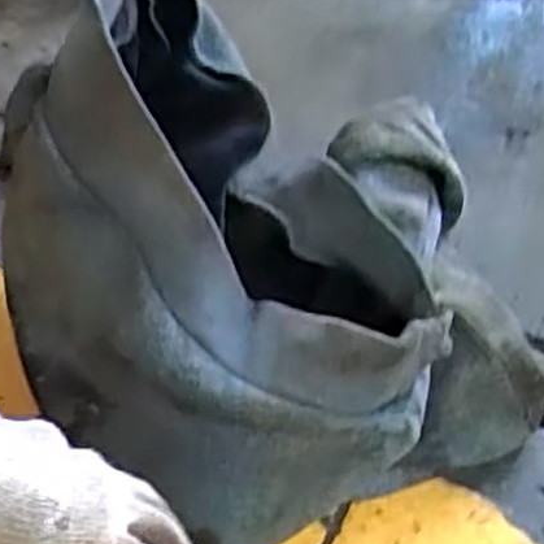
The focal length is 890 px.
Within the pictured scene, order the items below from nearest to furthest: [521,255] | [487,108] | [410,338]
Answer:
[410,338] → [521,255] → [487,108]

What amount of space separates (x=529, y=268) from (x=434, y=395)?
0.161 meters

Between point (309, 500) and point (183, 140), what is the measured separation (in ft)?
0.626

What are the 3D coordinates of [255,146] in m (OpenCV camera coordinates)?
(-0.009, -0.065, 0.474)

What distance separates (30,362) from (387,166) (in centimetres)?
22.9

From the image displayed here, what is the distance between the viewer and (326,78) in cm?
68.8

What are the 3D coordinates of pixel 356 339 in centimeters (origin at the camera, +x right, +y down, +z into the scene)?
(3.9, 3.2, 42.1)

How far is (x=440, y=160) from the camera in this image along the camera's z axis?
1.731 feet

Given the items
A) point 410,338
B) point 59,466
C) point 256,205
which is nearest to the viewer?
point 59,466

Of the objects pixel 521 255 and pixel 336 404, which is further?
pixel 521 255

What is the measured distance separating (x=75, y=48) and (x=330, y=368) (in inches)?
7.60

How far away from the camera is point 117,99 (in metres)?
0.431

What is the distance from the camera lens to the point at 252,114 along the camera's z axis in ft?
1.534

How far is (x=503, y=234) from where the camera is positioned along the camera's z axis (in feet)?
1.994

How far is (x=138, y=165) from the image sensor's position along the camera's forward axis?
0.435m

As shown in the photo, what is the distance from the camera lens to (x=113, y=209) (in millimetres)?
446

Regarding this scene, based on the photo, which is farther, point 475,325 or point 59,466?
point 475,325

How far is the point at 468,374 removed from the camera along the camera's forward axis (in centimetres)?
47.5

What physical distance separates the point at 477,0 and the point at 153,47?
36.9 centimetres

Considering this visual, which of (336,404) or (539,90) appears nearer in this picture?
(336,404)

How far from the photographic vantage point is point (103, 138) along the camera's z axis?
0.435 metres

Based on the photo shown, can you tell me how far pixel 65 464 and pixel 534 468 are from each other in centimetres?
28.6

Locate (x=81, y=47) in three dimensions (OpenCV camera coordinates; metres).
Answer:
(-0.091, -0.105, 0.429)
